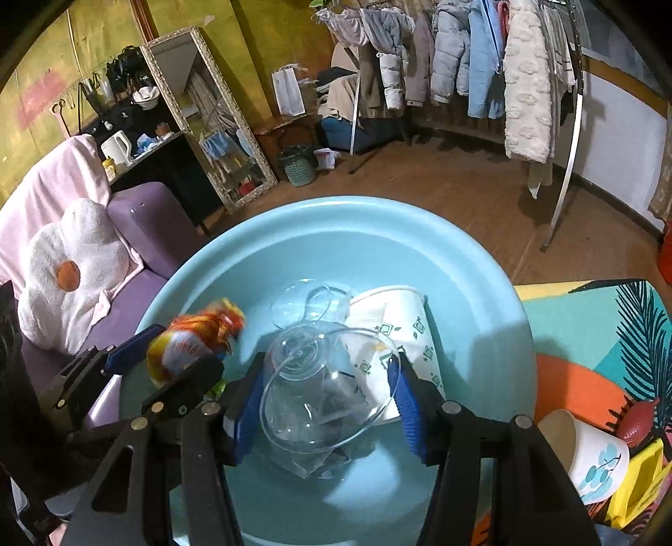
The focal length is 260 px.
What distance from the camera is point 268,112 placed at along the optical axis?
169.6 cm

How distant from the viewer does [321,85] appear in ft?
5.39

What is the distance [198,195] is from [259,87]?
40.48 inches

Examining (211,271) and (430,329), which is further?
(211,271)

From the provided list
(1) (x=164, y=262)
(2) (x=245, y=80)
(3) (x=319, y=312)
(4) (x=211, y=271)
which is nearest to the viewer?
(4) (x=211, y=271)

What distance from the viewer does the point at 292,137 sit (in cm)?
161.6

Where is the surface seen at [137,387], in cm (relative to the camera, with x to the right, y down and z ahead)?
(-14.4, 7.1, 14.2)

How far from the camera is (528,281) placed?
0.79 meters

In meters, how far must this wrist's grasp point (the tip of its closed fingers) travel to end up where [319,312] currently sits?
0.12

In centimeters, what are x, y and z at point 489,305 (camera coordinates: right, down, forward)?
(8.9, 0.8, 12.6)

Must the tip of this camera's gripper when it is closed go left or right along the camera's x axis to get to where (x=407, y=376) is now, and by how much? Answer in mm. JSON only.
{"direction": "right", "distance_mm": 30}

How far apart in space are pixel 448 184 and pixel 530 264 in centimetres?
71.5

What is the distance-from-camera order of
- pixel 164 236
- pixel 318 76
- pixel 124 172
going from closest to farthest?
pixel 164 236 < pixel 124 172 < pixel 318 76

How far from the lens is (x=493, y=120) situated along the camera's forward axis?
4.180ft

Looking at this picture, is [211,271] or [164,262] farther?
[164,262]

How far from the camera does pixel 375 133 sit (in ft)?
5.63

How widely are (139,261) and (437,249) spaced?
0.85 metres

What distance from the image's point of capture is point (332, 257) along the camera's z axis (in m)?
0.23

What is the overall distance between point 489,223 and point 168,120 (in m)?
1.96

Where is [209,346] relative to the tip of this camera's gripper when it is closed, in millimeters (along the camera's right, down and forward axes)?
(-72, -4, 7)

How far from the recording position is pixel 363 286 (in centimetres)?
23.1

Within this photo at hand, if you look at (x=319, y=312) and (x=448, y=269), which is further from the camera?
(x=319, y=312)

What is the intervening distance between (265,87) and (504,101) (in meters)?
1.75

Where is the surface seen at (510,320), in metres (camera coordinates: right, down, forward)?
(0.091, 0.015, 0.107)

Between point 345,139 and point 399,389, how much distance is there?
6.382 feet

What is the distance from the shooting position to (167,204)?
16.88 inches

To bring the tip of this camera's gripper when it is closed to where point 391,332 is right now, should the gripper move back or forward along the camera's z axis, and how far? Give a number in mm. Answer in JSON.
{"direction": "forward", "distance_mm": 25}
